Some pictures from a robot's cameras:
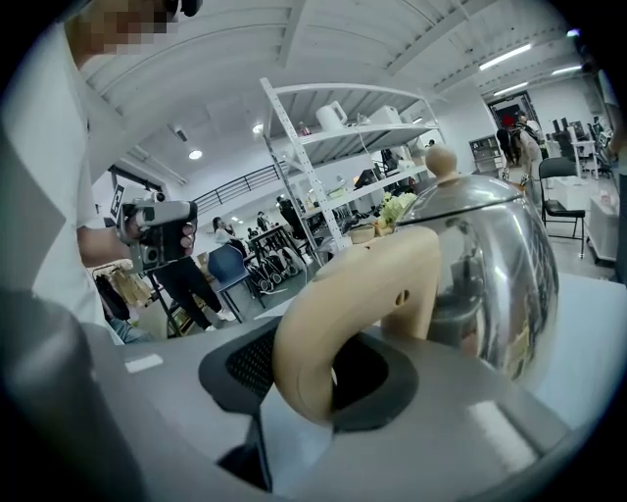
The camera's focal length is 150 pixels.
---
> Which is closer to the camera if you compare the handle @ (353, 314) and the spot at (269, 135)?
The closer one is the handle @ (353, 314).
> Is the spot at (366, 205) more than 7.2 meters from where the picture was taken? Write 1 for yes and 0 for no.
0
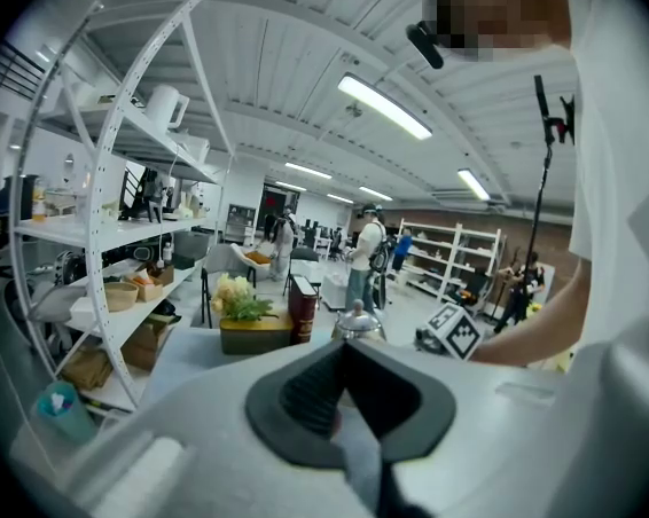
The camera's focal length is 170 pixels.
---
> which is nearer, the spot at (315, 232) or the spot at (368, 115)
The spot at (368, 115) is the nearer one.
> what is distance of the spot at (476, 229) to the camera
3.28 meters.
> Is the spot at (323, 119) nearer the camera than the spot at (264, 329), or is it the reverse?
The closer one is the spot at (264, 329).
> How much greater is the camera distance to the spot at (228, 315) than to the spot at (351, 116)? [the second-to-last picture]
by 0.37 meters
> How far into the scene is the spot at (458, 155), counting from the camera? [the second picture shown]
2.10 meters, roughly.
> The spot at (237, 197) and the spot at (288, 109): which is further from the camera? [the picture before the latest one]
Probably the spot at (237, 197).
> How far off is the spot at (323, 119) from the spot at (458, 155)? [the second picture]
Just about 2.30 meters.
